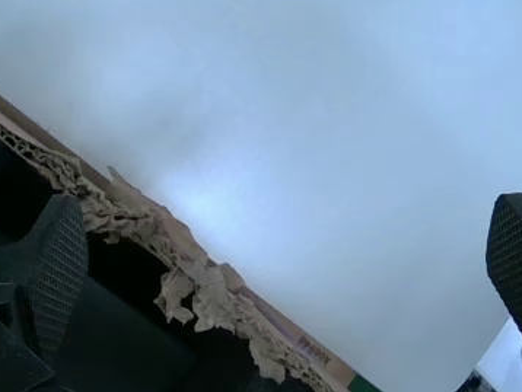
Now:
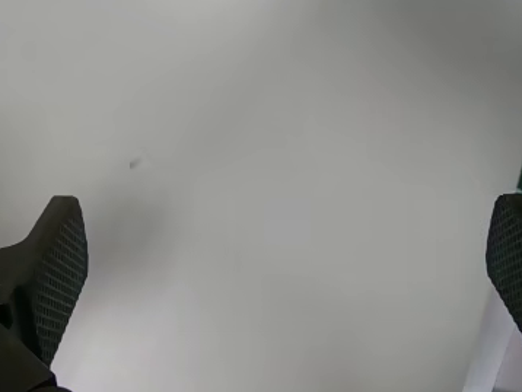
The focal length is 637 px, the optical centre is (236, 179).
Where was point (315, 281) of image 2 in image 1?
[457, 111]
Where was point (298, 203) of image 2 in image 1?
[465, 33]
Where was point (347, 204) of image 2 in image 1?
[509, 50]
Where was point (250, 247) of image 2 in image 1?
[410, 59]
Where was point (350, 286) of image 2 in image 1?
[486, 126]
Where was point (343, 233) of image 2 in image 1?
[496, 76]
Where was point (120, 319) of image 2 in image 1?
[282, 84]
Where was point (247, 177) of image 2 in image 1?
out of view
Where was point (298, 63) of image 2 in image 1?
out of view
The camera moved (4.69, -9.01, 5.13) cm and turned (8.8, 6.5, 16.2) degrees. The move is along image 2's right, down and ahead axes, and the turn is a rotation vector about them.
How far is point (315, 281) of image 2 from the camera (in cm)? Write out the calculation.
Match in image 1: (457, 111)
Lens distortion: small
Without the rotation = (457, 111) rotated by (-8.8, -6.5, -16.2) degrees = (365, 162)
Parallax in y = 162 - 281 = -119 px
Pixels from centre = 162 - 179 = -17 px
Depth = (focal length * move down - pixels from centre * move ahead) / parallax = (637 * (-9.01) - (-17) * 5.13) / (-119) = (-5739.37 - (-87.21)) / (-119) = -5652.16 / (-119) = 47.5 cm
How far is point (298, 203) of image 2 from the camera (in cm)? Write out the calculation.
Match in image 1: (465, 33)
Lens distortion: small
Without the rotation = (465, 33) rotated by (-8.8, -6.5, -16.2) degrees = (349, 90)
Parallax in y = 90 - 203 = -113 px
Pixels from centre = 90 - 179 = -89 px
Depth = (focal length * move down - pixels from centre * move ahead) / parallax = (637 * (-9.01) - (-89) * 5.13) / (-113) = (-5739.37 - (-456.57)) / (-113) = -5282.8 / (-113) = 46.8 cm
